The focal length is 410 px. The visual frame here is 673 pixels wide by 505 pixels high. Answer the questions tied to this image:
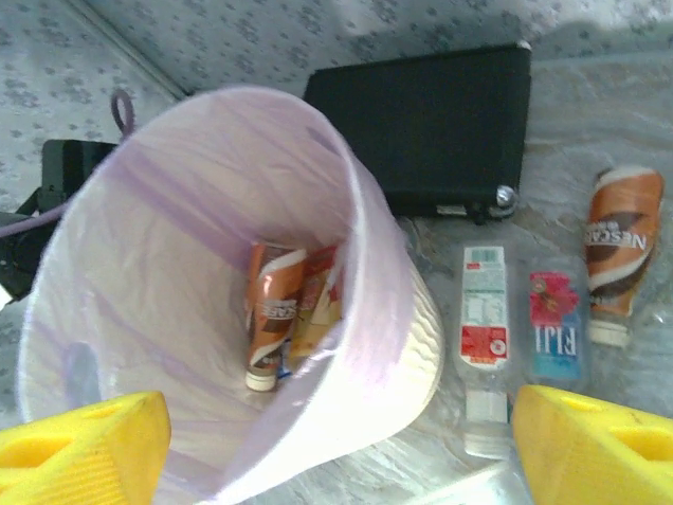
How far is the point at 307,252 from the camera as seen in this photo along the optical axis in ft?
1.509

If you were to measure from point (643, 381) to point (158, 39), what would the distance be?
33.55 inches

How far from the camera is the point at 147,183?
0.341m

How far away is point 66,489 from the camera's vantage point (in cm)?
6.1

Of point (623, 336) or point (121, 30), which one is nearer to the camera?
point (623, 336)

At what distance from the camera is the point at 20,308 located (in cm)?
66.1

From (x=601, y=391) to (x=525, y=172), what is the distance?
0.808 feet

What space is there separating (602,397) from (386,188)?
0.298 metres

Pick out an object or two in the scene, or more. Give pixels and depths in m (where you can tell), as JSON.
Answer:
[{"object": "red-label clear bottle", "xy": [485, 337]}, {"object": "brown bottle", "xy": [274, 310], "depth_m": 0.424}, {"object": "pale-pink bin", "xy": [367, 347]}, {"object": "black case", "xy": [441, 114], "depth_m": 0.481}]

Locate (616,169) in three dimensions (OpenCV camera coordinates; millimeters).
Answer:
(267, -79, 390)

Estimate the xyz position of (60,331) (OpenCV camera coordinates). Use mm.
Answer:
(-204, 59, 303)

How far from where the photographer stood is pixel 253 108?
288mm

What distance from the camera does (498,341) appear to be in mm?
380

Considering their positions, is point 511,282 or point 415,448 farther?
point 415,448

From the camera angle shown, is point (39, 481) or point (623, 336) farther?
point (623, 336)

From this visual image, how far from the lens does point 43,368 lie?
283mm

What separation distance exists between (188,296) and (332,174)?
19.2cm

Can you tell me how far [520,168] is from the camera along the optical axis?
453 mm
